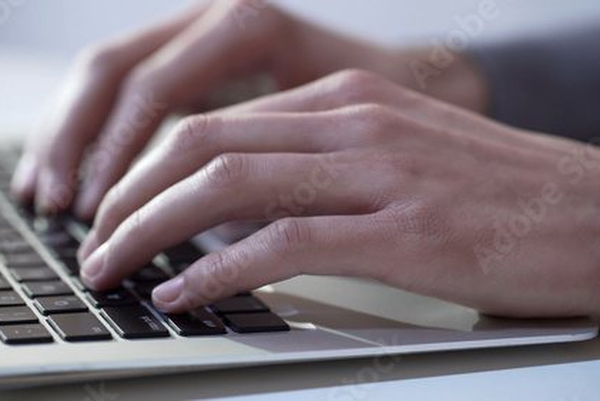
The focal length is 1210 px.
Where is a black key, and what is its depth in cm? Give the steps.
Location: (134, 321)
Endpoints: (101, 313), (167, 331)
Size in the image = sqrt((167 - 101)^2 + (331 - 313)^2) = 68 px
Real size: about 1.7 cm
Depth = focal length * real size / size in the image = 1210 * 1.7 / 68 = 30.2 cm
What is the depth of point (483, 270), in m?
0.318
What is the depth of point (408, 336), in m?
0.306
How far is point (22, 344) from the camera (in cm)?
28.4
